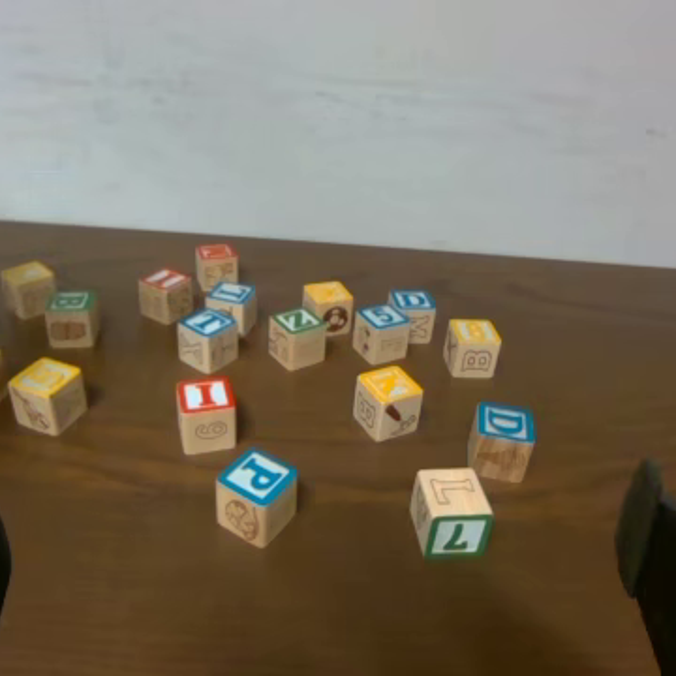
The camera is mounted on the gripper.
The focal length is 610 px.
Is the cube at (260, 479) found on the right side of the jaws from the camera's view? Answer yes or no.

No.

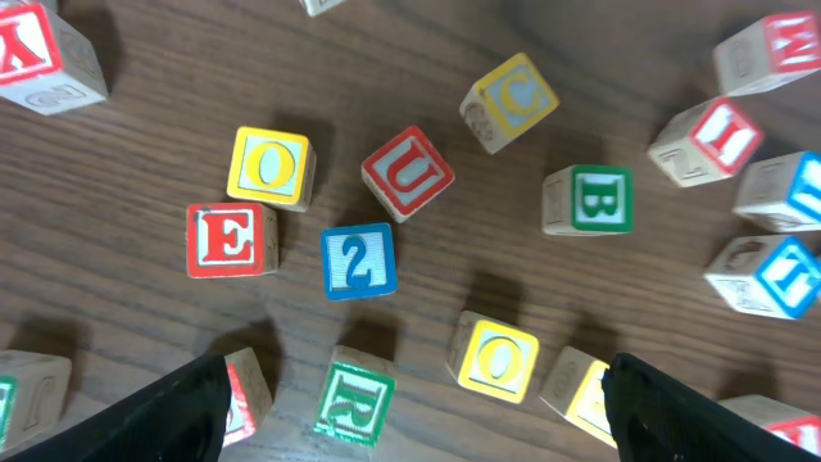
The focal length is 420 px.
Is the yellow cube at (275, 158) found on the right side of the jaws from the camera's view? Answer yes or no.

No.

